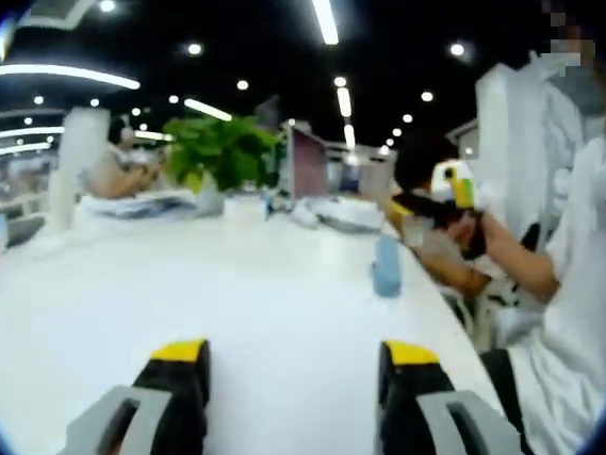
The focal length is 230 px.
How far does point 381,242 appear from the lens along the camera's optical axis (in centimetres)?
23.4

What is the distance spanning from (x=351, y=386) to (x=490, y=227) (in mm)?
316

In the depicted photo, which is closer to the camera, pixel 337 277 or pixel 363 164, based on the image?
pixel 337 277

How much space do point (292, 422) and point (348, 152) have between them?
5.851 metres

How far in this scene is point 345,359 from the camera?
12.2 cm

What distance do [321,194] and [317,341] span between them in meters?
0.709

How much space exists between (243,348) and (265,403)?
0.044 metres

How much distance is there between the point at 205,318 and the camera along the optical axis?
0.147 metres

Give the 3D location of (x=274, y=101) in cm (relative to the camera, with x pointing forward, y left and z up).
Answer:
(177.8, 25.2, 111.0)

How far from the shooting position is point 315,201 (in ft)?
2.505

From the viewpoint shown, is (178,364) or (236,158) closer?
(178,364)

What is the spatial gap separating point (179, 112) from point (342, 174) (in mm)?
4422

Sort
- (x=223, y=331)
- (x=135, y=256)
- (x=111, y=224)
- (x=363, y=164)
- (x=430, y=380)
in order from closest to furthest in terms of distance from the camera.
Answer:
(x=430, y=380)
(x=223, y=331)
(x=135, y=256)
(x=111, y=224)
(x=363, y=164)

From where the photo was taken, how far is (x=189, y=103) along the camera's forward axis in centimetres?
439.0

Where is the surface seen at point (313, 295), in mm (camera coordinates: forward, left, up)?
(203, -10, -63)

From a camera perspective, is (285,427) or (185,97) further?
(185,97)

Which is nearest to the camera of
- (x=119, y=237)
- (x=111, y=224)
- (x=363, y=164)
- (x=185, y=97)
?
(x=119, y=237)

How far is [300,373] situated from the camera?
0.108 m

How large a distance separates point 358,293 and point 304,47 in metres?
3.669

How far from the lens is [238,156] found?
0.481 metres

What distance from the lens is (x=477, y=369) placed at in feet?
0.322

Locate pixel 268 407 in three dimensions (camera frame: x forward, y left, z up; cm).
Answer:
(8.2, 1.6, -8.5)

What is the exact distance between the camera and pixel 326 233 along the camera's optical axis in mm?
455
